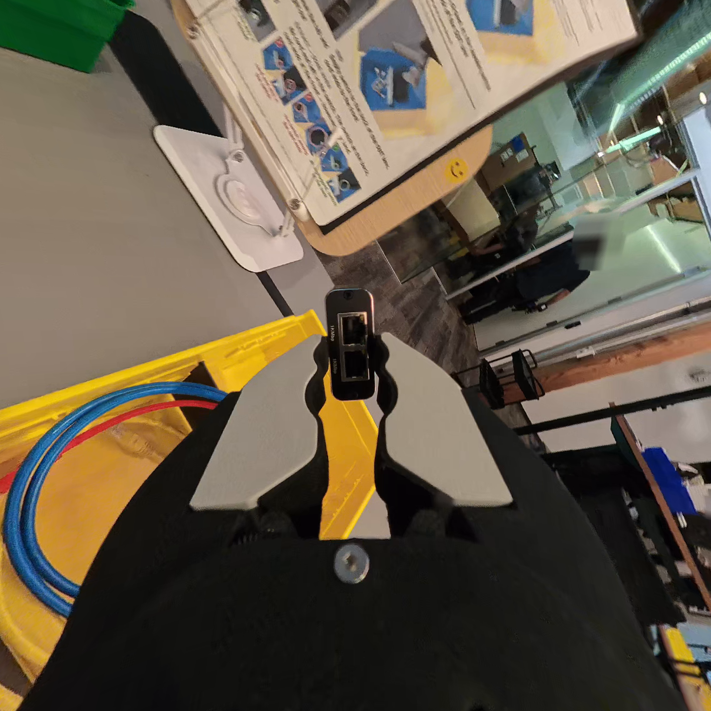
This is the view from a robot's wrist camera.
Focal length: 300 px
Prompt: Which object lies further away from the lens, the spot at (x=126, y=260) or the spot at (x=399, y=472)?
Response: the spot at (x=126, y=260)

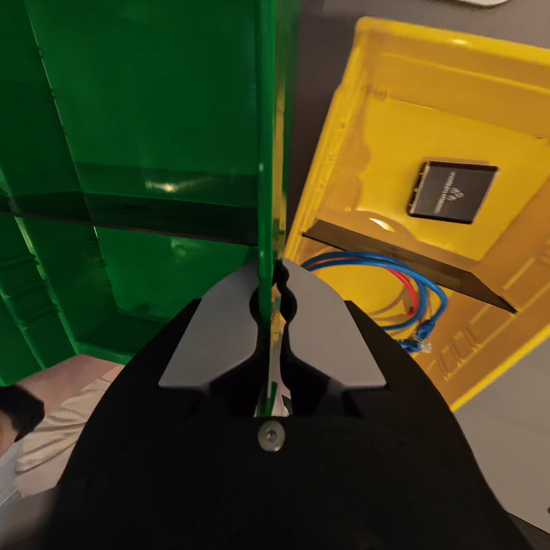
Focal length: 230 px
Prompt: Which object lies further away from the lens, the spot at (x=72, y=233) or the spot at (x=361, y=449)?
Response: the spot at (x=72, y=233)

